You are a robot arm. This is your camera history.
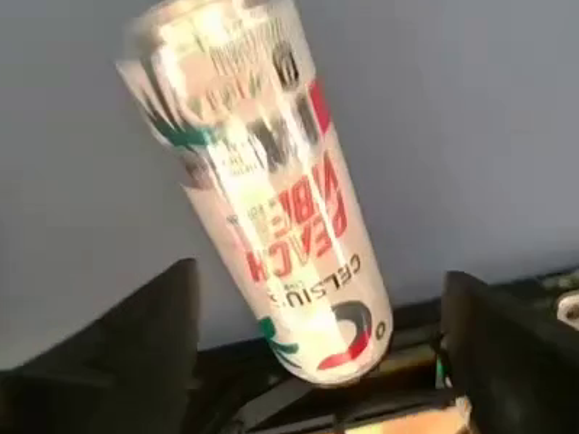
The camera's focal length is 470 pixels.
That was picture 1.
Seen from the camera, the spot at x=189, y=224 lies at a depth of 7.6 inches.
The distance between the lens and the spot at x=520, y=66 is 7.3 inches.
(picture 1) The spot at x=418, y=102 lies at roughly 7.3 inches from the camera.
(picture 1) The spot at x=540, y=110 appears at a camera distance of 7.8 inches.
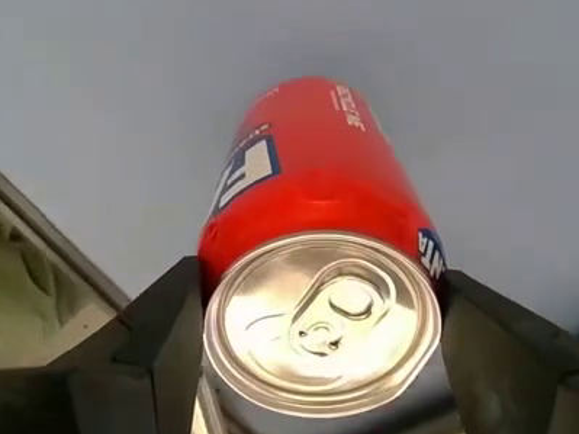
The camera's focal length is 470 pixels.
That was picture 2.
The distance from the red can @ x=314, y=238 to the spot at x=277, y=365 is 1.2 inches.
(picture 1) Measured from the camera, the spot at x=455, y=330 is 3.9 inches away.
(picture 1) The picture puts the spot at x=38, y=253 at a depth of 7.4 inches.
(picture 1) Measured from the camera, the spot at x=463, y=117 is 7.6 inches away.
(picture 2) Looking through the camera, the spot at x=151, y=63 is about 8.0 inches away.
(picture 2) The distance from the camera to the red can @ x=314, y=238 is 3.3 inches.
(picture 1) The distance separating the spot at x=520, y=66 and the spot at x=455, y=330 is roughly 5.2 inches.
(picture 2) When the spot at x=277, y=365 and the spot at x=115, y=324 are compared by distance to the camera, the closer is the spot at x=115, y=324.
